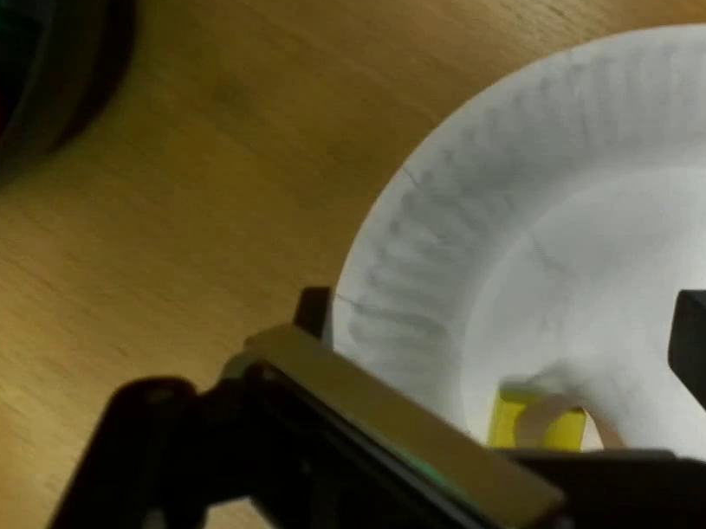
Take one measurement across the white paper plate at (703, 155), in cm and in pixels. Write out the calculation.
Actual size ≈ 13.4 cm
Edges: (624, 437), (670, 27)
Size in the image = √((670 − 624)² + (437 − 27)²) = 413 px
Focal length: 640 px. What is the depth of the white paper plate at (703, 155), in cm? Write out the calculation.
Distance = focal length × actual size / size in the image = 640 × 13.4 / 413 = 20.8 cm
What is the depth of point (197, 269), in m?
0.225
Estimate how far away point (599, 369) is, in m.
0.214
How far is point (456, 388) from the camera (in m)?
0.219
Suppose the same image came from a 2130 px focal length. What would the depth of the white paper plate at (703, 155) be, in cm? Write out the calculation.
Distance = focal length × actual size / size in the image = 2130 × 13.4 / 413 = 69.1 cm
